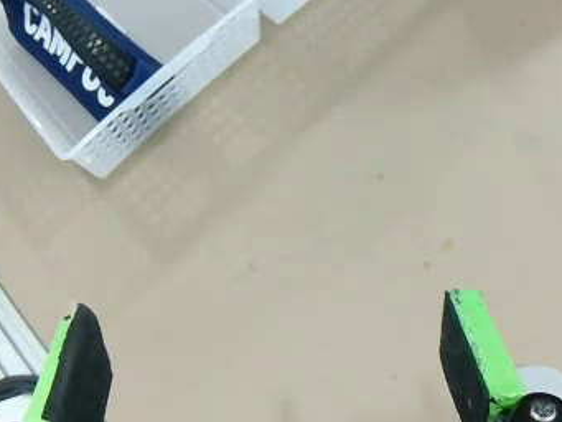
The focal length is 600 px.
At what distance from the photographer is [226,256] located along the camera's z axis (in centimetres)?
52.9

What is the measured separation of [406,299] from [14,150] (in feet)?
1.351

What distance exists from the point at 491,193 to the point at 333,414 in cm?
21.9

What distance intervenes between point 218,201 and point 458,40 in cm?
27.3

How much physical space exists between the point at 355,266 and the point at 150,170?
22.1 centimetres

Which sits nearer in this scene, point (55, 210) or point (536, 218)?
point (536, 218)

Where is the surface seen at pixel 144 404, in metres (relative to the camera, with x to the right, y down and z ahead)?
(-0.118, 0.166, 0.490)

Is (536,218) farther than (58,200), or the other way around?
(58,200)

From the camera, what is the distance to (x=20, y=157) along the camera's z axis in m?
0.576

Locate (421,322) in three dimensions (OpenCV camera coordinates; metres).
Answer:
(0.108, 0.088, 0.455)

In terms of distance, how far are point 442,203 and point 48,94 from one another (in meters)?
0.385

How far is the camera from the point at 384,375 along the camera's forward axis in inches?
17.68

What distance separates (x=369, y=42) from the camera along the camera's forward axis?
56.6 centimetres

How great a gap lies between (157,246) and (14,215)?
0.154 metres

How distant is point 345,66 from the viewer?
0.568 metres

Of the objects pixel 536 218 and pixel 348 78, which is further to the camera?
pixel 348 78

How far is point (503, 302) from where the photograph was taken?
0.440 m

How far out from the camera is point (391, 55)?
21.79 inches

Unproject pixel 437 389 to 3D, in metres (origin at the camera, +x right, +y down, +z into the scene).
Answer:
(0.116, 0.136, 0.431)

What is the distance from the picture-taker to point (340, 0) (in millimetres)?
594

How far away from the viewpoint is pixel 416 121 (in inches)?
20.44
